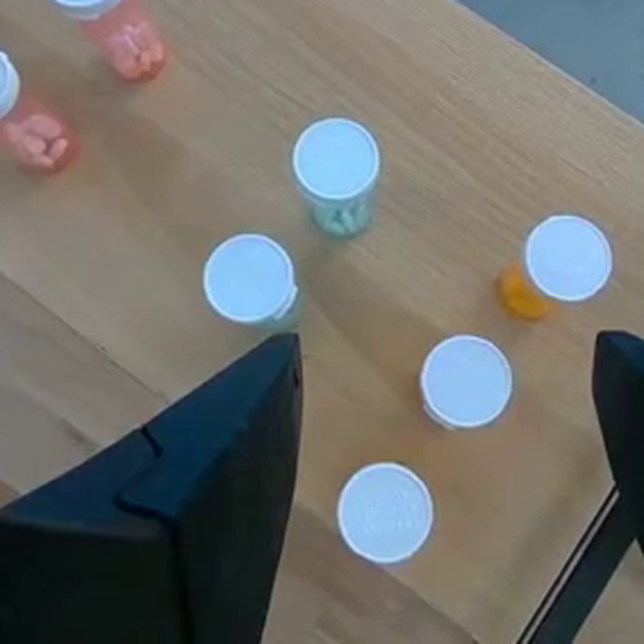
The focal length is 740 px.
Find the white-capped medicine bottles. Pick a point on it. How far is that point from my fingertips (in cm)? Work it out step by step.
Where the fingertips would meet: pixel (461, 362), depth ≈ 10.9 cm
White-capped medicine bottles: pixel (335, 162), depth ≈ 22.5 cm
Ahead = object depth − fingertip depth = 22.5 − 10.9 = 11.6 cm
Right of the fingertips ≈ -2.7 cm
Down from the fingertips ≈ -4.1 cm
Total distance = √(ahead² + right² + down²) = √(11.6² + (-2.7)² + (-4.1)²) = 12.6 cm
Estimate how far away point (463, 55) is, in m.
0.30
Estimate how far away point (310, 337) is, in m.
0.27
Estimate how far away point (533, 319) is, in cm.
27.9
